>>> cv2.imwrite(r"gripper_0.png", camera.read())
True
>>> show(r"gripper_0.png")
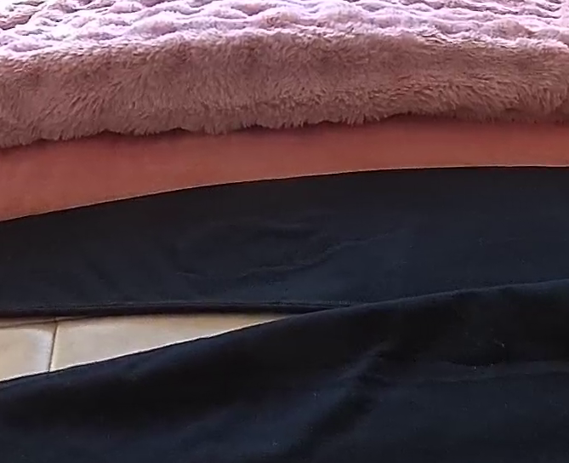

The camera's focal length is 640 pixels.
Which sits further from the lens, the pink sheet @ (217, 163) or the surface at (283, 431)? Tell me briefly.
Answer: The pink sheet @ (217, 163).
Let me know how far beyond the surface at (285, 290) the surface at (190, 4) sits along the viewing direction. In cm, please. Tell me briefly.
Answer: Around 43.7 cm, I think.
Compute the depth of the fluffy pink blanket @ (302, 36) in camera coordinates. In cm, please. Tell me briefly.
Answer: 64.4 cm from the camera.
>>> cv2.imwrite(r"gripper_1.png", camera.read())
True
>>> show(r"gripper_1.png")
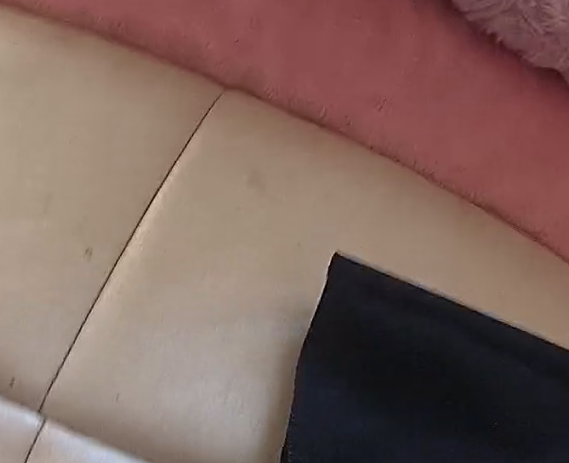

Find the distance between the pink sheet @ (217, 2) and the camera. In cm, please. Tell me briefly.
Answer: Close to 32.1 cm.
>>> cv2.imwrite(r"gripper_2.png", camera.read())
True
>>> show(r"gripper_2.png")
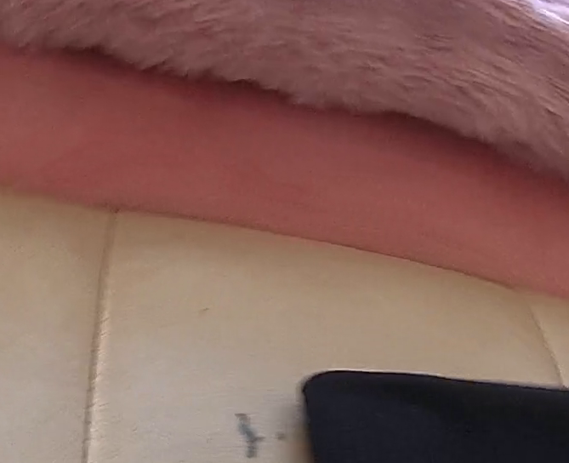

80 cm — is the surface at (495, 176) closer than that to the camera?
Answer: yes
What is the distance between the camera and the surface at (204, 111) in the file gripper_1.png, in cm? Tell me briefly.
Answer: I'd say 29.3 cm.
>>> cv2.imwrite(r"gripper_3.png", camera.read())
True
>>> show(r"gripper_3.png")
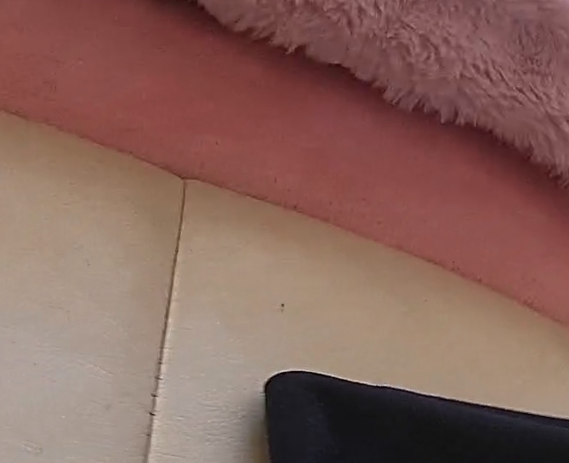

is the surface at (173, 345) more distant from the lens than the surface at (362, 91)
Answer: no
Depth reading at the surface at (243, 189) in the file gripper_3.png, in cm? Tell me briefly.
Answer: Approximately 24.0 cm.
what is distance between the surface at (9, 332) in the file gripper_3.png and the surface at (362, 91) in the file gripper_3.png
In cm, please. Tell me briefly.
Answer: Close to 20.2 cm.
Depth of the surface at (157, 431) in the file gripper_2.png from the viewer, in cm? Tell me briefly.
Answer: I'd say 19.0 cm.
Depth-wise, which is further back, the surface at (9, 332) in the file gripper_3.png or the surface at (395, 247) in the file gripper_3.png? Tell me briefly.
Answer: The more distant is the surface at (395, 247) in the file gripper_3.png.
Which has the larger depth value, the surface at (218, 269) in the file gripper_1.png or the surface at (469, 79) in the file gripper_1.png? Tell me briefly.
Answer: The surface at (469, 79) in the file gripper_1.png is further away.
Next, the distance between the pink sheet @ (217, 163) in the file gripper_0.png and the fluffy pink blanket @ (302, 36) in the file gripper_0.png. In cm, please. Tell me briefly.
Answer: About 16.5 cm, straight-line.
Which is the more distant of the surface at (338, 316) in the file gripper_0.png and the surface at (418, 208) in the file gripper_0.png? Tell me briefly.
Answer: The surface at (418, 208) in the file gripper_0.png, I'd say.
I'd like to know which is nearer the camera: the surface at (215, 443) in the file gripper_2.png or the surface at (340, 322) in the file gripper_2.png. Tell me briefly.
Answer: The closer one is the surface at (215, 443) in the file gripper_2.png.
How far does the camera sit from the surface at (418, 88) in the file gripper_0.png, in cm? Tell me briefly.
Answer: About 65.8 cm.
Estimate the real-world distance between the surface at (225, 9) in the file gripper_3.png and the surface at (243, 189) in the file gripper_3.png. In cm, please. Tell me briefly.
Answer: Approximately 8.4 cm.
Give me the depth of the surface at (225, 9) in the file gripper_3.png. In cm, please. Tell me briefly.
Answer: 26.3 cm, roughly.
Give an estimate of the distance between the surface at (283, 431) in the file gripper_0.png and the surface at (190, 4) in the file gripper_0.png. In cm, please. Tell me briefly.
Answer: I get 71.9 cm.
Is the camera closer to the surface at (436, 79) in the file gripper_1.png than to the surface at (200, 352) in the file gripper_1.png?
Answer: no
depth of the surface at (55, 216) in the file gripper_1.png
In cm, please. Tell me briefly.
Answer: About 23.4 cm.
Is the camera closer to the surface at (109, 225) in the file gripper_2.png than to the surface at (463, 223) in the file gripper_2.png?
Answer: yes
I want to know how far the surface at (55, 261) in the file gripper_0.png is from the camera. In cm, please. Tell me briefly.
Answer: I'd estimate 50.1 cm.
